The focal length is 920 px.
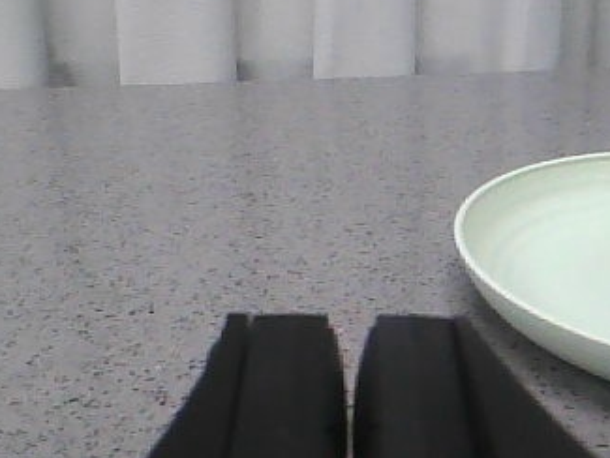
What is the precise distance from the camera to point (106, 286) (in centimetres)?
38.1

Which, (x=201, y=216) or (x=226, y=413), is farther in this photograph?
(x=201, y=216)

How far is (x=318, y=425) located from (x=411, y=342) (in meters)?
0.022

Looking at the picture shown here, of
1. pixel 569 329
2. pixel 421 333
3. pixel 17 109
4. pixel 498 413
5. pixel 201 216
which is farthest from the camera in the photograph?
pixel 17 109

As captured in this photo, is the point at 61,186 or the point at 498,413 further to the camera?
the point at 61,186

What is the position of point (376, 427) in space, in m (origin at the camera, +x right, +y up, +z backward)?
(0.007, -0.020, -0.094)

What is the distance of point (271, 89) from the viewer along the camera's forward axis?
2.251 feet

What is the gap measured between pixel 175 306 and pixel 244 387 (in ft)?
0.878

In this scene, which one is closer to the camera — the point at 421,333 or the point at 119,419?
the point at 421,333

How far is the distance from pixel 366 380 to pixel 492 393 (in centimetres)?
1.5

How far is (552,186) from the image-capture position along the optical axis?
16.23 inches

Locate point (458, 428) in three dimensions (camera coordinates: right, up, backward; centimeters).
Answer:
(1.6, -2.0, -9.4)

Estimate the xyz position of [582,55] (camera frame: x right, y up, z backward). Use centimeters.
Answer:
(22.2, 13.9, -72.1)

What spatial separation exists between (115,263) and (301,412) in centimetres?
31.9

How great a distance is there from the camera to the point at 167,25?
2.252 ft

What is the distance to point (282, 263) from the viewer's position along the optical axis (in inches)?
15.53

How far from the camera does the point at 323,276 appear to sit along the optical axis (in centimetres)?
38.1

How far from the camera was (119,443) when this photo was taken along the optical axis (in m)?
0.282

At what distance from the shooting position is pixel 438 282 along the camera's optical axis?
370 millimetres

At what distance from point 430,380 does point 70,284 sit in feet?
0.994

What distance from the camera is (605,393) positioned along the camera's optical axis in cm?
29.2

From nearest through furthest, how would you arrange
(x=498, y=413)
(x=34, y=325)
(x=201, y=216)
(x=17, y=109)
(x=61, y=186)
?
(x=498, y=413) → (x=34, y=325) → (x=201, y=216) → (x=61, y=186) → (x=17, y=109)

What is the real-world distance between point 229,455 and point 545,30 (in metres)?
0.666
